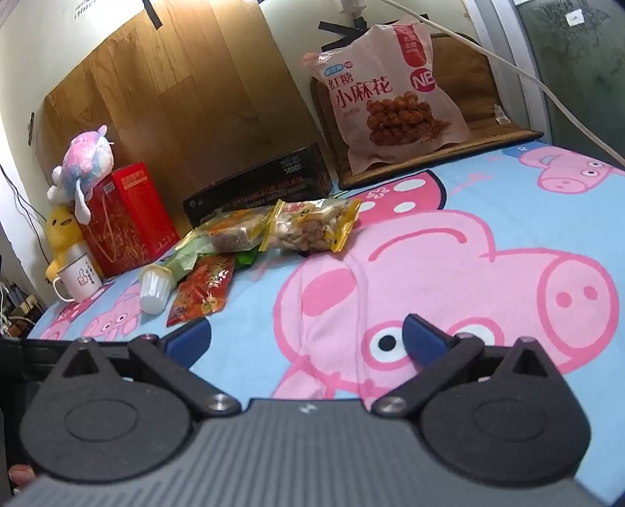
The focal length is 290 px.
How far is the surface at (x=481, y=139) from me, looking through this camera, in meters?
Along the camera's viewing axis, the surface at (x=481, y=139) is 0.384 meters out.

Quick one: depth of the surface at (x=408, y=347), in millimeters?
In this image, the depth of the surface at (x=408, y=347) is roughly 132 millimeters.

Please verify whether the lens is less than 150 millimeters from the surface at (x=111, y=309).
No.

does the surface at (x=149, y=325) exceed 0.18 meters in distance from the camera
Yes.

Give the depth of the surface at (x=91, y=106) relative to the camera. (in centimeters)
In camera coordinates, the surface at (x=91, y=106) has a depth of 50.7 centimeters.

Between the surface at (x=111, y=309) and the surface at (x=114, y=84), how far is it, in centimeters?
The straight-line distance between the surface at (x=114, y=84) and the surface at (x=111, y=309) is 50.9 centimeters.

